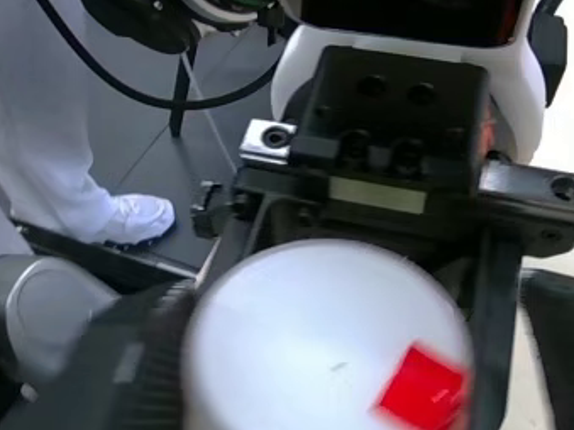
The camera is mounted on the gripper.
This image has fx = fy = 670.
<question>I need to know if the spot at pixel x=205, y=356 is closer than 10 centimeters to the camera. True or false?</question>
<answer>true</answer>
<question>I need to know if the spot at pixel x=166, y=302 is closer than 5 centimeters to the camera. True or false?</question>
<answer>false</answer>
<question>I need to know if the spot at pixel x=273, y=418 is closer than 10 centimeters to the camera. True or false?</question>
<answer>true</answer>
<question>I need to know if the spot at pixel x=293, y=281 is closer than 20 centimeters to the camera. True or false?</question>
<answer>true</answer>
